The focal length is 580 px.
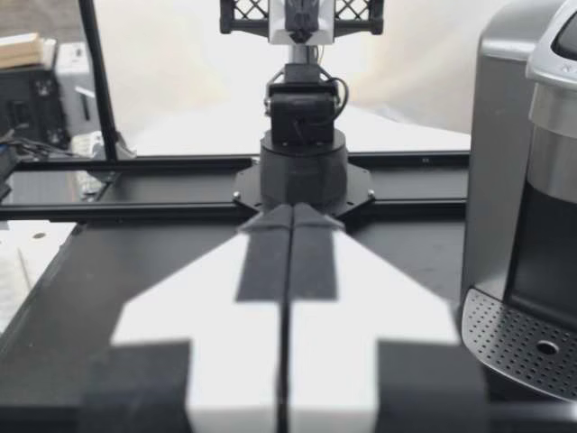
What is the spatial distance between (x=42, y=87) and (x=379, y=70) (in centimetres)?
245.9

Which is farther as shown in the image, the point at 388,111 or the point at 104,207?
the point at 388,111

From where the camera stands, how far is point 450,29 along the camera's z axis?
0.989m

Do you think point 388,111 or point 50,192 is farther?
point 388,111

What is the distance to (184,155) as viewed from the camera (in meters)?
0.996

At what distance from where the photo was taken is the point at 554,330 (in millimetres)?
544

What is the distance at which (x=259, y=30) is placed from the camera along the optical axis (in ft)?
2.194

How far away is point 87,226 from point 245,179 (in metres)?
0.237

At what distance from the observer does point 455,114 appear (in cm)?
105.1

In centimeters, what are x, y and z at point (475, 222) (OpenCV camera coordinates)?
(18.6, -0.3, 56.2)

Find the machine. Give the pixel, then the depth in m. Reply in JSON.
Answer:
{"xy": [527, 162], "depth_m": 0.483}

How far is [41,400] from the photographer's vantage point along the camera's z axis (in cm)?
52.2

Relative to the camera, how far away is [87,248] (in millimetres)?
756

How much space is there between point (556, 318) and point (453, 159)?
0.443 m

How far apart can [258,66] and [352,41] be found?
20.6cm

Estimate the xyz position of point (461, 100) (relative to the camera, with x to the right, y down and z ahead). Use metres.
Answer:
(0.316, -0.225, 1.036)

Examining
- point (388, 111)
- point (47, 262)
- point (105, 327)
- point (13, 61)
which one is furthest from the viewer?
point (13, 61)

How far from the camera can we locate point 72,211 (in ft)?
2.722
